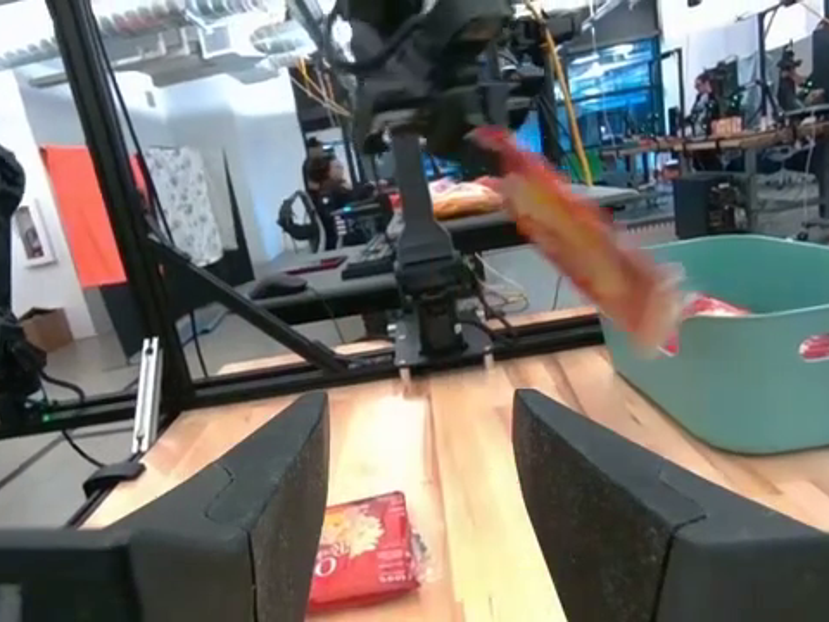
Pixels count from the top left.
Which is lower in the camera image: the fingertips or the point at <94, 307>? The fingertips are lower in the camera image.
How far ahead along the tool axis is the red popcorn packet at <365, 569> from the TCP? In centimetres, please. Looks like 19.6 cm.
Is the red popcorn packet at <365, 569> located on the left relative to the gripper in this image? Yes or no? Yes.
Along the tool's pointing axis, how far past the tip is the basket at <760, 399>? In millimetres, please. 255 mm along the approach axis.
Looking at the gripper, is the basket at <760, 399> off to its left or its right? The basket at <760, 399>? right.
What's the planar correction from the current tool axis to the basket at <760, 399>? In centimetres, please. In the tool frame, pointing the fingers straight at the basket at <760, 399> calls for a shift of 26.7 cm to the right and 14.3 cm down.
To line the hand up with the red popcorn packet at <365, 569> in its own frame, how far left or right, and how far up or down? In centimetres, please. It's 1.6 cm to the left and 23.9 cm down.
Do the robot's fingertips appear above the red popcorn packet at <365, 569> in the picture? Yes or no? Yes.
